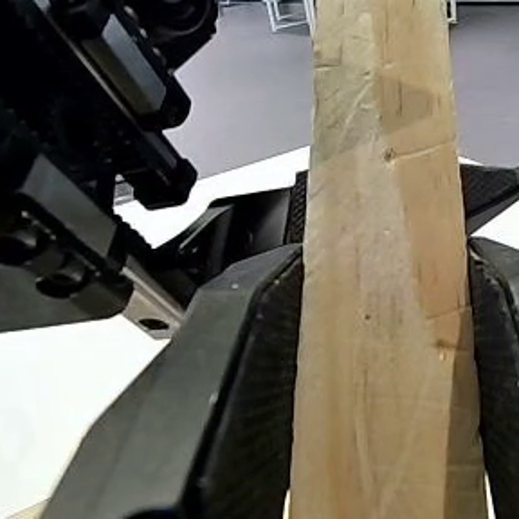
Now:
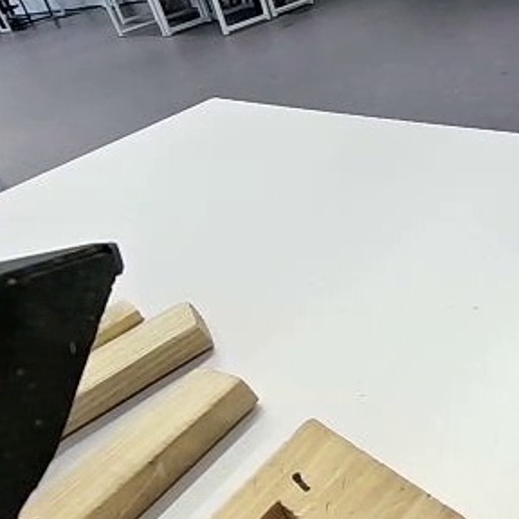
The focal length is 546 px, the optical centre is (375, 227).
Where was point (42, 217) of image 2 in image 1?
hidden
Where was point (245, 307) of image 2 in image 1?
hidden
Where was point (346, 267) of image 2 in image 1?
hidden
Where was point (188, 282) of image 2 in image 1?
hidden
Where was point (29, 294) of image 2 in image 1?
on the gripper
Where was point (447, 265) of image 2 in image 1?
out of view
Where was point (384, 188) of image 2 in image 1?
out of view
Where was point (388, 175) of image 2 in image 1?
out of view
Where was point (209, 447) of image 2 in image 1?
out of view
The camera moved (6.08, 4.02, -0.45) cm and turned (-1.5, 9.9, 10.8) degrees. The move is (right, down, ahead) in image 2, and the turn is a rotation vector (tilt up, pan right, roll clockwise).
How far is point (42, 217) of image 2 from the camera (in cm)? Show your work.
Match in image 1: hidden, so can't triangulate
Estimated depth: about 57.5 cm
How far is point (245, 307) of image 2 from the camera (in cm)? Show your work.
Match in image 1: hidden, so can't triangulate
Estimated depth: about 36.2 cm
